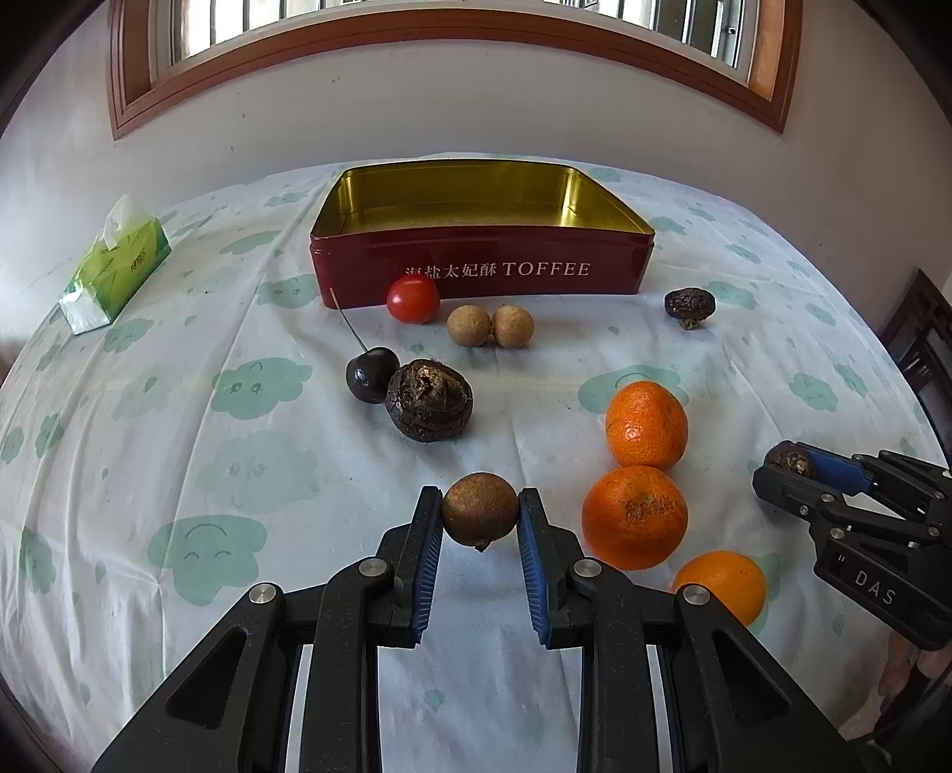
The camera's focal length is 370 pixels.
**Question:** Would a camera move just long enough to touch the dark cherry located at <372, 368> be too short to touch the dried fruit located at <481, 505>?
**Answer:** no

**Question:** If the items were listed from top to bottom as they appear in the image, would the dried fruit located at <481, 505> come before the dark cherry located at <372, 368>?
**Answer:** no

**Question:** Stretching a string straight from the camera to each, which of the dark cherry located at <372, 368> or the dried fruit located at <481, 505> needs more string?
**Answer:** the dark cherry

